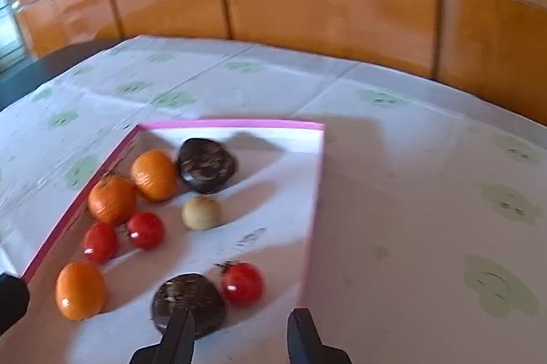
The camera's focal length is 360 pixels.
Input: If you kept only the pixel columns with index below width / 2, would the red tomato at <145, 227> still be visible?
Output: yes
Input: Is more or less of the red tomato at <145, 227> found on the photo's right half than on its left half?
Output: less
